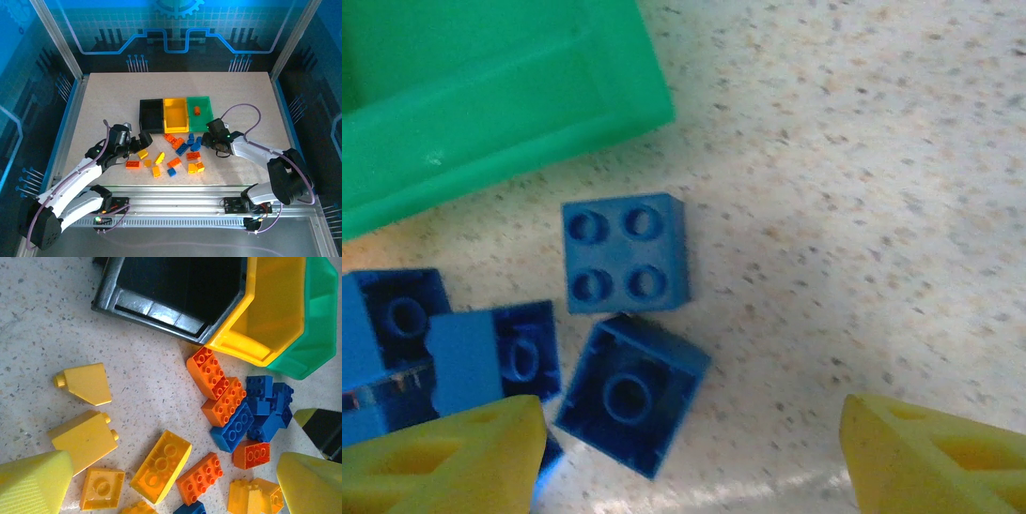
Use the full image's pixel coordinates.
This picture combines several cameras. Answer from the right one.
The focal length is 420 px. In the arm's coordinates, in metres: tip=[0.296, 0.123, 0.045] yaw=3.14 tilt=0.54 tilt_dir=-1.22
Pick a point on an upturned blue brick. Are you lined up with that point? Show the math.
Upturned blue brick: pixel (632, 391)
Going straight down, the gripper lands at: (714, 378)
Offset right in the image: about -0.022 m
Offset up in the image: about -0.001 m
Image right, in the arm's axes = (cos(yaw), sin(yaw)) = (cos(3.14), sin(3.14)) = (-1.000, 0.002)
Image up, in the arm's axes = (-sin(yaw), cos(yaw)) = (-0.002, -1.000)
Move = offset right * image right + offset up * image up = -0.022 * (-1.000, 0.002) + (-0.001) * (-0.002, -1.000) = (0.022, 0.001) m
Goal = tip + move = (0.296, 0.123) + (0.022, 0.001) = (0.318, 0.124) m
Distance to move = sqrt(0.022^2 + 0.001^2) = 0.022 m
Lined up (within 0.02 m)? 0.022 >= 0.02, so no
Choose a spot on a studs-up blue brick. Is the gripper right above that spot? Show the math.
Studs-up blue brick: pixel (625, 254)
Going straight down, the gripper lands at: (714, 378)
Offset right in the image: about -0.021 m
Offset up in the image: about 0.038 m
Image right, in the arm's axes = (cos(yaw), sin(yaw)) = (cos(3.14), sin(3.14)) = (-1.000, 0.002)
Image up, in the arm's axes = (-sin(yaw), cos(yaw)) = (-0.002, -1.000)
Move = offset right * image right + offset up * image up = -0.021 * (-1.000, 0.002) + 0.038 * (-0.002, -1.000) = (0.021, -0.038) m
Goal = tip + move = (0.296, 0.123) + (0.021, -0.038) = (0.317, 0.085) m
Distance to move = sqrt(0.021^2 + (-0.038)^2) = 0.043 m
Lined up (within 0.02 m)? 0.043 >= 0.02, so no
